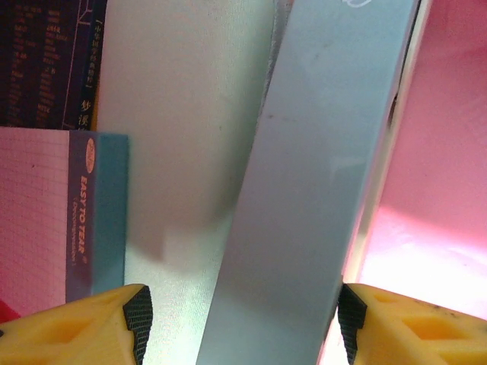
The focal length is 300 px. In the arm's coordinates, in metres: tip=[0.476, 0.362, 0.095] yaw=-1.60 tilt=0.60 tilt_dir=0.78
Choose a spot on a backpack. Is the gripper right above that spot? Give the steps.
Backpack: pixel (448, 153)
Going straight down, the gripper lands at: (245, 298)
Gap right in the image ≈ 0.061 m
Gap up in the image ≈ 0.047 m
Image right, in the arm's axes = (cos(yaw), sin(yaw)) = (cos(-1.60), sin(-1.60)) = (-0.029, -1.000)
Image up, in the arm's axes = (-sin(yaw), cos(yaw)) = (1.000, -0.029)
Move = gap right × image right + gap up × image up = 0.061 × (-0.029, -1.000) + 0.047 × (1.000, -0.029) = (0.045, -0.062) m
Goal = tip + move = (0.476, 0.362) + (0.045, -0.062) = (0.521, 0.300) m
Length of the move = √(0.045² + (-0.062)²) = 0.077 m
Lined up (within 0.02 m)? 0.077 ≥ 0.02, so no
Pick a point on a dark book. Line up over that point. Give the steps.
Dark book: pixel (38, 53)
Going straight down, the gripper lands at: (245, 298)
Gap right in the image ≈ -0.124 m
Gap up in the image ≈ 0.100 m
Image right, in the arm's axes = (cos(yaw), sin(yaw)) = (cos(-1.60), sin(-1.60)) = (-0.029, -1.000)
Image up, in the arm's axes = (-sin(yaw), cos(yaw)) = (1.000, -0.029)
Move = gap right × image right + gap up × image up = -0.124 × (-0.029, -1.000) + 0.100 × (1.000, -0.029) = (0.104, 0.121) m
Goal = tip + move = (0.476, 0.362) + (0.104, 0.121) = (0.580, 0.483) m
Length of the move = √(0.104² + 0.121²) = 0.160 m
Lined up to begin with (within 0.02 m)? 0.160 ≥ 0.02, so no
